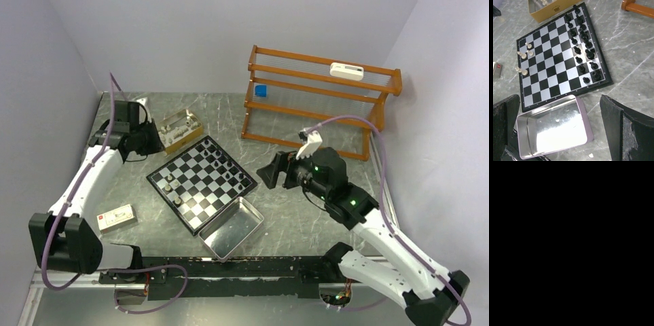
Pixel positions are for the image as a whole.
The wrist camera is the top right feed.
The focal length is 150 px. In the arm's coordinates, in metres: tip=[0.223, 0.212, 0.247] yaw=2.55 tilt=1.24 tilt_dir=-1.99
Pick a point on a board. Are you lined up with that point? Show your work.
Board: pixel (561, 54)
Going straight down, the gripper lands at: (606, 116)
Offset right in the picture ~ -0.115 m
Offset up in the picture ~ 0.185 m
Picture right, in the arm's axes = (cos(yaw), sin(yaw)) = (cos(2.55), sin(2.55)) = (-0.830, 0.558)
Picture up, in the arm's axes = (-sin(yaw), cos(yaw)) = (-0.558, -0.830)
Move = offset right * picture right + offset up * picture up = -0.115 * (-0.830, 0.558) + 0.185 * (-0.558, -0.830) = (-0.008, -0.218) m
Goal = tip + move = (0.223, 0.212) + (-0.008, -0.218) = (0.215, -0.006) m
Distance to move = sqrt((-0.008)**2 + (-0.218)**2) = 0.218 m
Lined up (within 0.02 m)? 0.218 >= 0.02, so no
